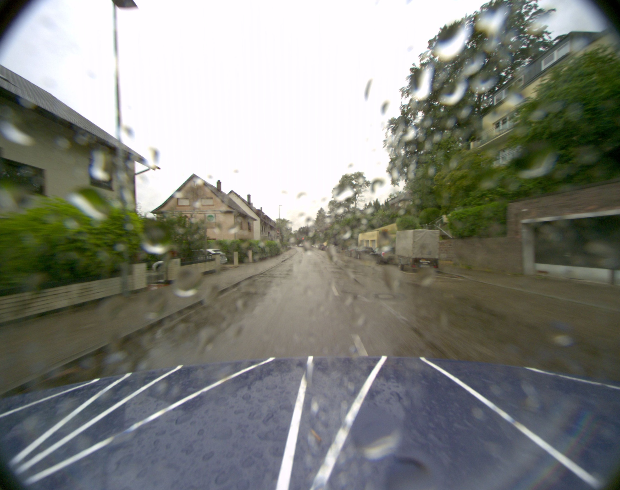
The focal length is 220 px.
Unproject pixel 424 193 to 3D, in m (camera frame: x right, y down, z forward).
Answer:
(13.10, -6.26, 25.23)

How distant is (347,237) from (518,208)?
39765mm

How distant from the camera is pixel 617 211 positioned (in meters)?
6.54

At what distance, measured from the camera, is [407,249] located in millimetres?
12393

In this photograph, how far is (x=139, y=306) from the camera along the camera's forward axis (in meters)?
6.03

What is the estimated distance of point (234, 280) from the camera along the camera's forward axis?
10.6 metres

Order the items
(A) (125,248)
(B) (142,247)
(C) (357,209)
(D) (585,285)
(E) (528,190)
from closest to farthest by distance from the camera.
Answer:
1. (A) (125,248)
2. (B) (142,247)
3. (D) (585,285)
4. (E) (528,190)
5. (C) (357,209)

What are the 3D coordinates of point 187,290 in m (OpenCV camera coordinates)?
(-4.67, 1.61, 8.23)

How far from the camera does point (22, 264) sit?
5143 mm

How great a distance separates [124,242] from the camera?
256 inches

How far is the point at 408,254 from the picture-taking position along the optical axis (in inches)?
477

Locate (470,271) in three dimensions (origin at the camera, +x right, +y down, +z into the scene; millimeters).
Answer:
(9164, 1371, 12553)

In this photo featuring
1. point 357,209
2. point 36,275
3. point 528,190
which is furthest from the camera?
point 357,209

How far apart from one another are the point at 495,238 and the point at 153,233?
18.0 meters

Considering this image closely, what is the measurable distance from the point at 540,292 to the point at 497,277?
10.6 feet

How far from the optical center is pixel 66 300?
17.0ft

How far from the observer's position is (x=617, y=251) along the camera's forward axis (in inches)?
272

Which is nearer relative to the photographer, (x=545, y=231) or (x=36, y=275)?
(x=36, y=275)

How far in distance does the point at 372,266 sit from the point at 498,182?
375 inches

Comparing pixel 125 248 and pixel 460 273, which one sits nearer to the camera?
pixel 125 248

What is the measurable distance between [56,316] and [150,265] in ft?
12.4

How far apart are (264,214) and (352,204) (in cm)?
2446

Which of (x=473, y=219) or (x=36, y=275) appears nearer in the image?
(x=36, y=275)
